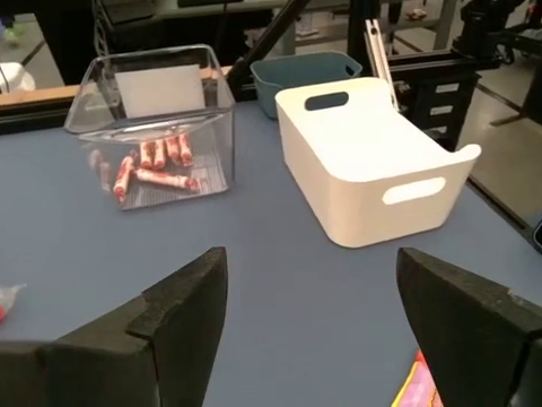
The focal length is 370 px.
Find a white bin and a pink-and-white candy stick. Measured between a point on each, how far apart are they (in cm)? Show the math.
White bin: pixel (381, 180), depth ≈ 28.3 cm
Pink-and-white candy stick: pixel (157, 176), depth ≈ 37.1 cm
Offset across the image ≈ 20.3 cm
Depth offset = 37.1 − 28.3 = 8.8 cm
Straight-line distance = √(offset across the image² + depth offset²) = √(20.3² + 8.8²) = 22.1 cm
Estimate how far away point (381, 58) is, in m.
0.563
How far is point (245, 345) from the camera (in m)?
0.266
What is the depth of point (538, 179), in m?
1.755
